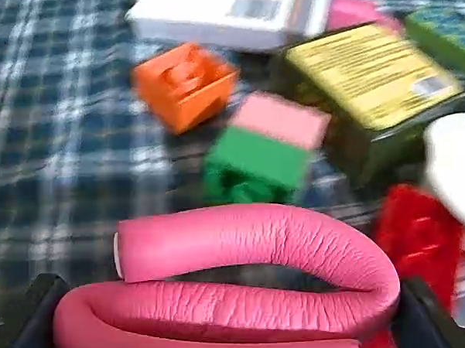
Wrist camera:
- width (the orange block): 40 millimeters
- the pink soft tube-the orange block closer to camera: the pink soft tube
